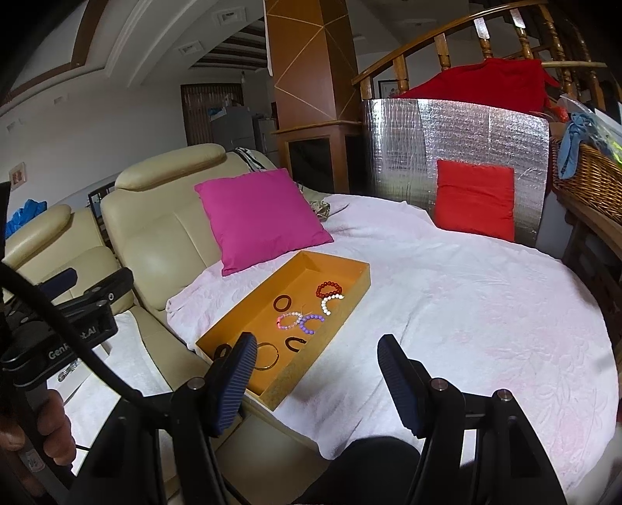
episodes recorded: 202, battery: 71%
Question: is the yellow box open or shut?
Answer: it's open, so you can see the bracelets inside.

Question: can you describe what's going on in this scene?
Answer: a shallow yellow box holding bracelets and rings sits on a white sheet, with a pink pillow and a red cushion nearby. there's a cream leather sofa on the left and a wooden stair railing at the back. black gripper jaws show at the bottom, and a hand is visible at the left edge.

Question: What's the depth to the spot at pixel <257, 368>? (Unit: meters)
Answer: 0.419 m

Question: From this vantage point, how far off is the spot at pixel <336, 417>? (Unit: meters)
Answer: 0.351 m

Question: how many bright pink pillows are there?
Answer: just one

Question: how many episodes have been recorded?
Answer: 202 episodes have been recorded.

Question: Say the depth of the white cloth at <467, 295>. (Unit: meters)
Answer: 0.491 m

